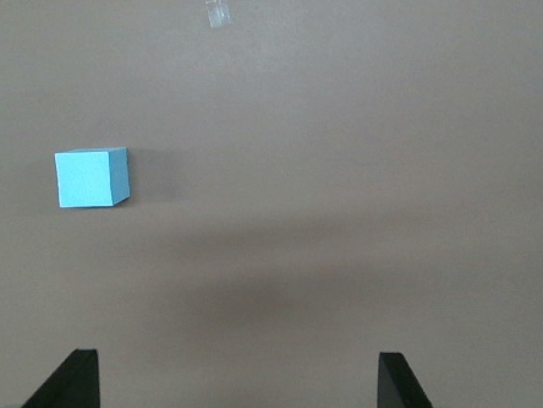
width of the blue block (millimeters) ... 80
